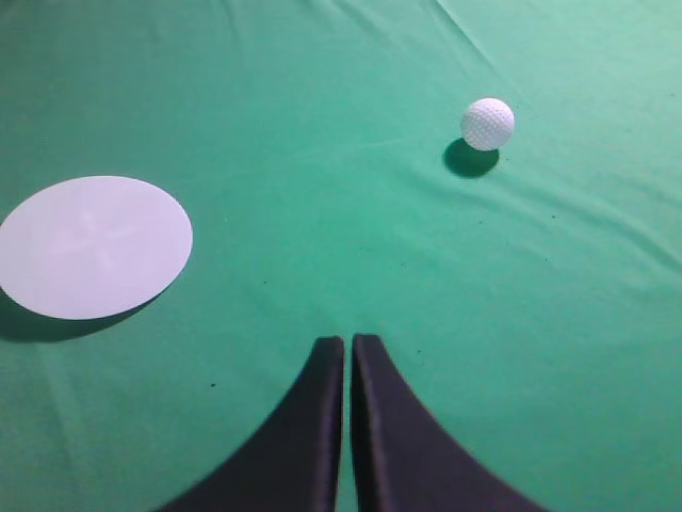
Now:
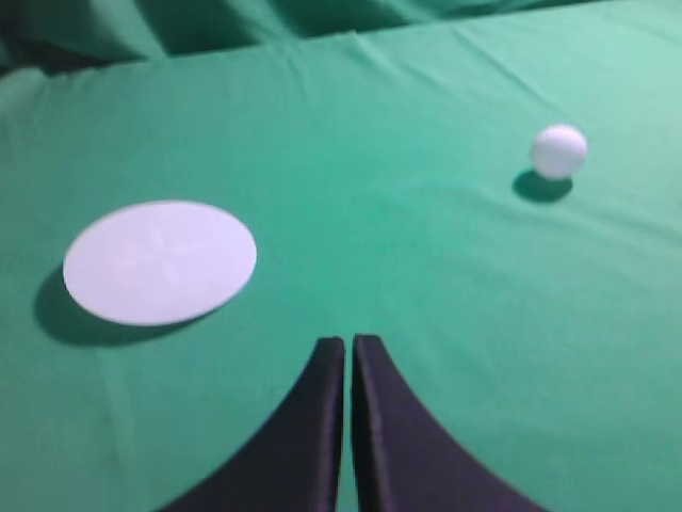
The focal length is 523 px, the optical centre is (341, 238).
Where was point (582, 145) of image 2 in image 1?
[510, 117]
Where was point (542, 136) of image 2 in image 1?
[474, 106]
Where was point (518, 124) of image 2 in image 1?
[453, 83]
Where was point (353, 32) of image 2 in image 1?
out of view
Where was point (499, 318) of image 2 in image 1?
[423, 302]
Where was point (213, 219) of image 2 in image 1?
[145, 195]
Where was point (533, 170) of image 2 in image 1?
[463, 139]
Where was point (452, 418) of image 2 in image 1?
hidden
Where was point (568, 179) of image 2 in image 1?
[495, 150]
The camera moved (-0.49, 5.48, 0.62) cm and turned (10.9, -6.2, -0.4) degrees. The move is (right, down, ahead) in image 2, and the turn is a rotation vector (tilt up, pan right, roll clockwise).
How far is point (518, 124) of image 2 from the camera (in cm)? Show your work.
In image 1: (453, 83)
Lens distortion: small
Corrected for the turn = (453, 83) rotated by (-10.9, 6.2, 0.4) degrees = (509, 185)
Disparity in y = 185 - 124 = 61 px
Pixels from centre = 185 - 238 = -53 px
Depth = (focal length * move down - pixels from centre * move ahead) / disparity = (523 * 5.48 - (-53) * 0.62) / 61 = (2866.04 - (-32.86)) / 61 = 2898.9 / 61 = 47.5 cm
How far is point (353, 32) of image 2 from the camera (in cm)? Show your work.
In image 1: out of view, so can't triangulate
Depth ≈ 69.8 cm
